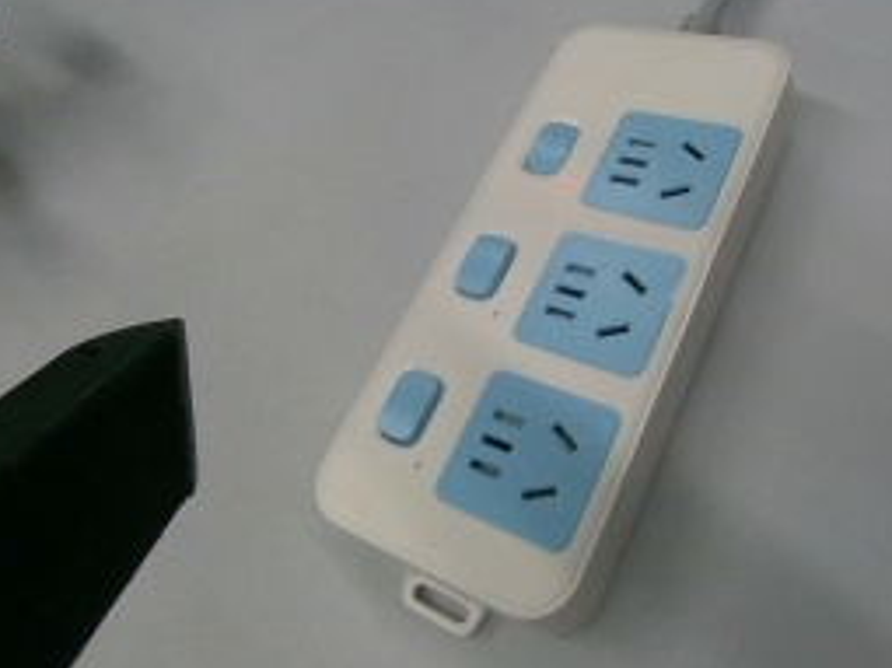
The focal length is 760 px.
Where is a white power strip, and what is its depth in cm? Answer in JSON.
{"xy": [487, 470], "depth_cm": 17.3}
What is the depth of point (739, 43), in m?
0.21
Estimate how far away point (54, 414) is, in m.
0.07
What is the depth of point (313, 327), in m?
0.25
